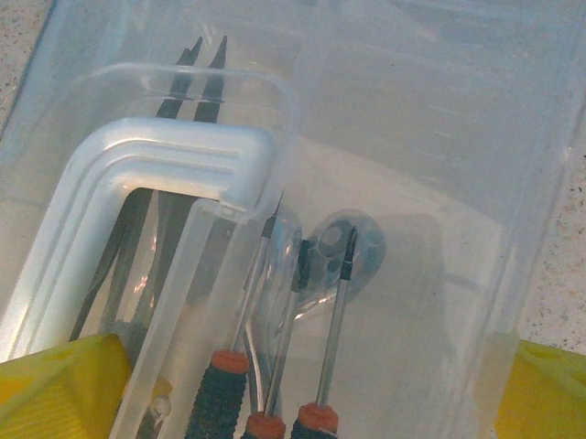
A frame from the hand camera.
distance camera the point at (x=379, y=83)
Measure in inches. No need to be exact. Relative to the camera, the point at (x=379, y=83) sits at a depth of 8 in.
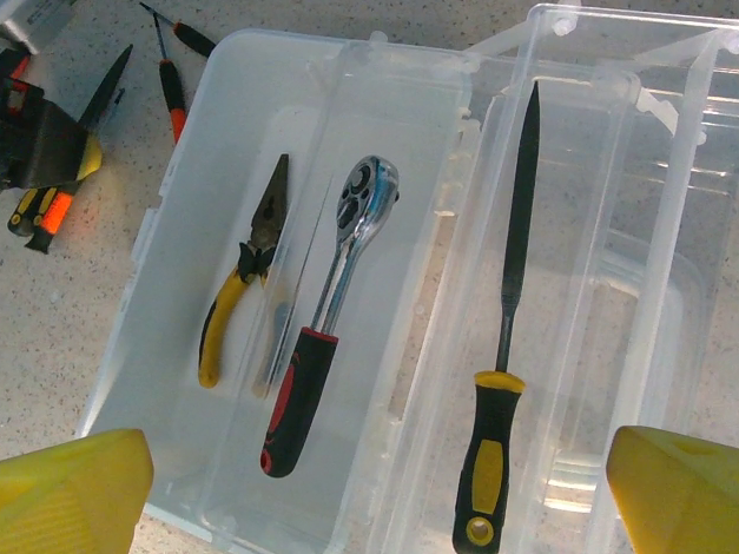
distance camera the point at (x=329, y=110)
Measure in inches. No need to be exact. Relative to the camera, the point at (x=329, y=110) sits at a depth of 13 in.
